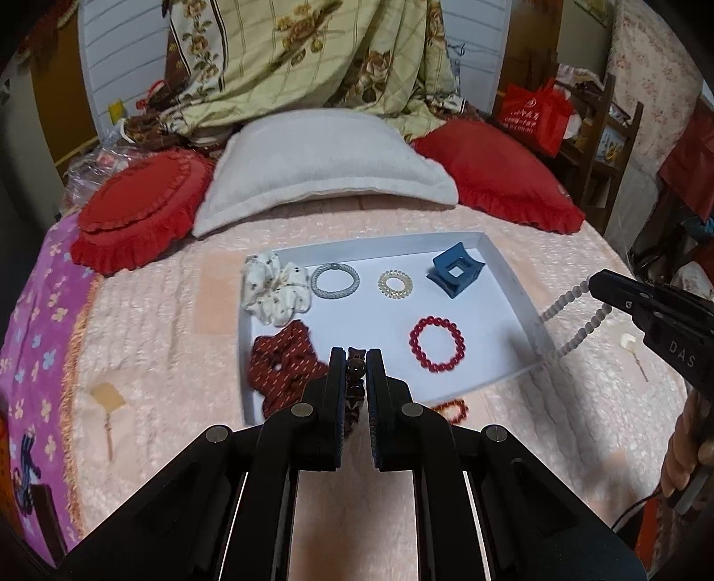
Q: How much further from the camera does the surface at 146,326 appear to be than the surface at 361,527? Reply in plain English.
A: Just about 0.109 m.
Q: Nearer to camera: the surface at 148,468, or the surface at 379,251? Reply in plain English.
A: I'd say the surface at 148,468.
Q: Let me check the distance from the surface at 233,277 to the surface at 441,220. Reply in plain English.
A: ~0.329 m
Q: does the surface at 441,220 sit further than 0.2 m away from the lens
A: Yes.
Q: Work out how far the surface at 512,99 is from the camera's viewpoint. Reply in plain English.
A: It's about 0.876 m away.
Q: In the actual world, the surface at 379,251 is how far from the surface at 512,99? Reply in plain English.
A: Best guess: 1.212 m.
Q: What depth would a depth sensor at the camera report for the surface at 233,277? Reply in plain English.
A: Somewhere near 0.333 m.
